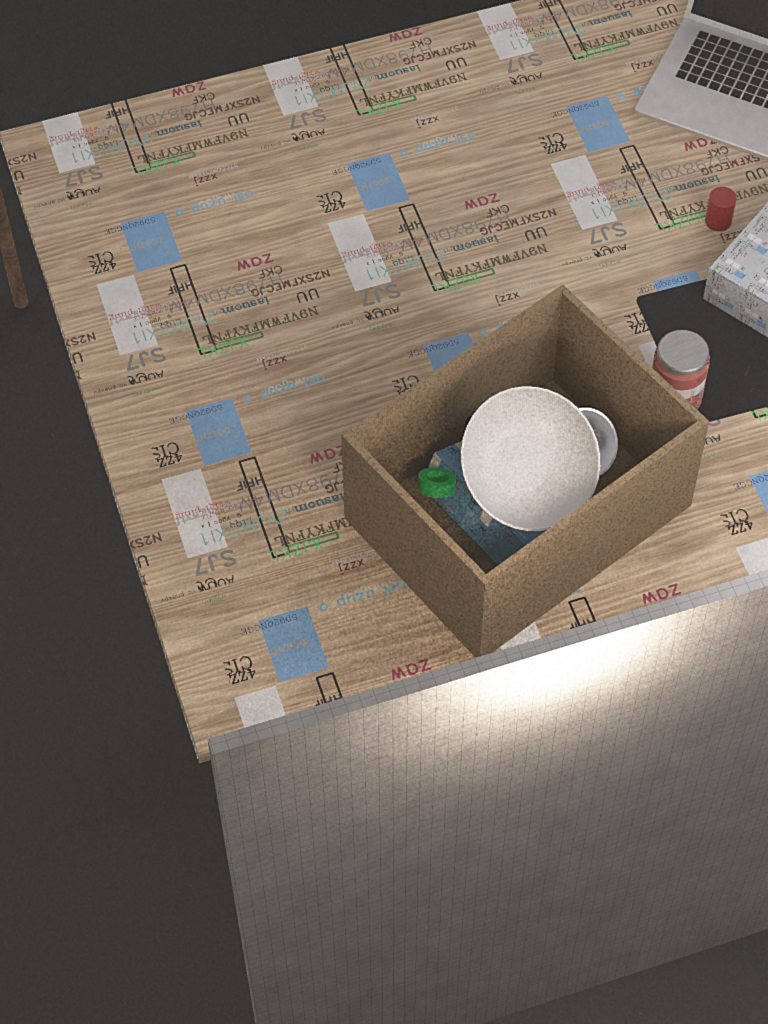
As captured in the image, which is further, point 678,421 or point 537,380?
point 537,380

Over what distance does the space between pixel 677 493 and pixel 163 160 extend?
1.019m

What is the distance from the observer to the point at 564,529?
115.52 inches

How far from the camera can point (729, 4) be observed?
3.640 m

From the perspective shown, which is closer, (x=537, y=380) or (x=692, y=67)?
(x=537, y=380)

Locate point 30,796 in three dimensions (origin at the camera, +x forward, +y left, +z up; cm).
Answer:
(388.0, 61.8, -49.7)

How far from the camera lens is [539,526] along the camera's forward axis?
3.008 metres

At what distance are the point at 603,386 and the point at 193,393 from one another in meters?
0.610

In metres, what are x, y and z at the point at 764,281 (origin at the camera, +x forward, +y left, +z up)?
(3.310, -0.567, 0.344)

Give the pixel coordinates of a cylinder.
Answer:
(720, 209)

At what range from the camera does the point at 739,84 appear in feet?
11.804

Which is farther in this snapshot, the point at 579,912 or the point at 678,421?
the point at 579,912

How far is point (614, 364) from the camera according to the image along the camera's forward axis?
3.120m

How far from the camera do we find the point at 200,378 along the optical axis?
3.320m

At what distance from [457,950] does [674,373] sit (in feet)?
3.014

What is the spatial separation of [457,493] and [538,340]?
25.4cm

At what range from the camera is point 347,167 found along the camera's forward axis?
11.577 ft

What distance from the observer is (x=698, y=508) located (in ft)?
10.493

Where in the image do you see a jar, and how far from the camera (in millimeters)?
(683,363), 3180 millimeters
